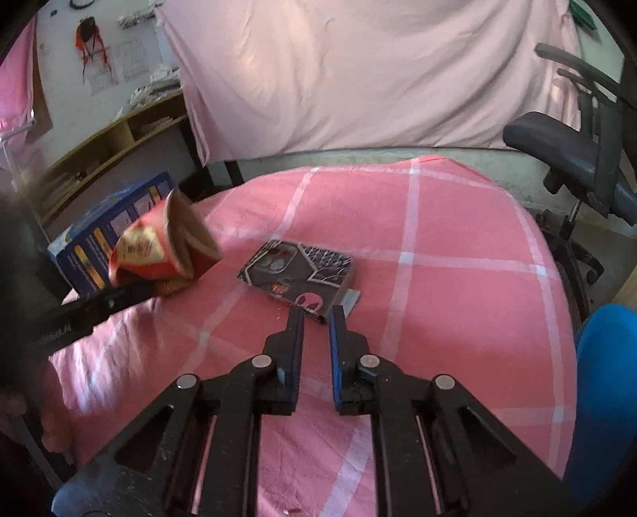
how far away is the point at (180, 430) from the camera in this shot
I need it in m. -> The camera is 0.043 m from the point at (180, 430).
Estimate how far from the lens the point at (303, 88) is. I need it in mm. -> Roughly 866 mm from the viewpoint.
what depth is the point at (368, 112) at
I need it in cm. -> Estimated at 85.9 cm.
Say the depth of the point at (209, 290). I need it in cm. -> 16.1 cm.
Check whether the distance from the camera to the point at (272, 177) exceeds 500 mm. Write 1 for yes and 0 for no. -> 0
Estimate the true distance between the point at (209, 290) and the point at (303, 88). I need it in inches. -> About 39.9 in.
